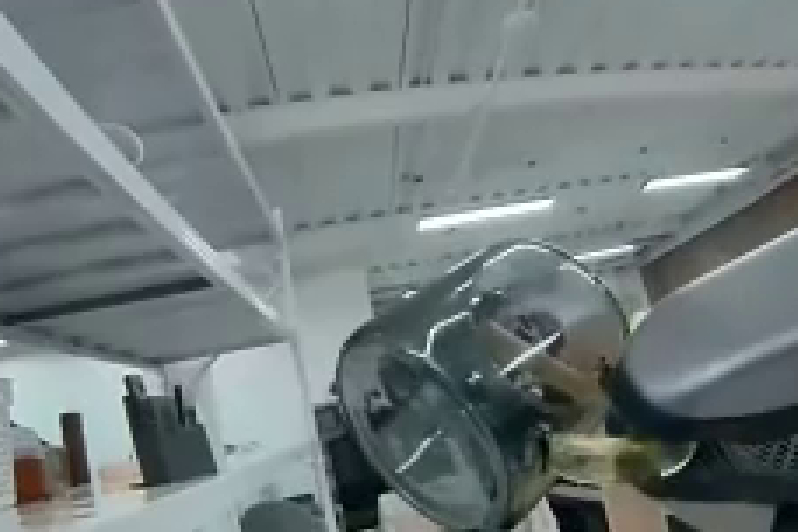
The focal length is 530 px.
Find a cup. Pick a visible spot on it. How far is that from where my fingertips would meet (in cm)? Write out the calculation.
Where the fingertips would meet: at (496, 517), depth ≈ 11.0 cm
Cup: at (470, 390), depth ≈ 9.4 cm
Ahead = object depth - fingertip depth = 9.4 - 11.0 = -1.6 cm
Right of the fingertips ≈ -0.6 cm
Down from the fingertips ≈ -3.2 cm
Total distance = √(ahead² + right² + down²) = √((-1.6)² + (-0.6)² + (-3.2)²) = 3.6 cm
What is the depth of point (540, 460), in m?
0.094
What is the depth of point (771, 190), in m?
4.807
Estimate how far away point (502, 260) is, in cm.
11.8
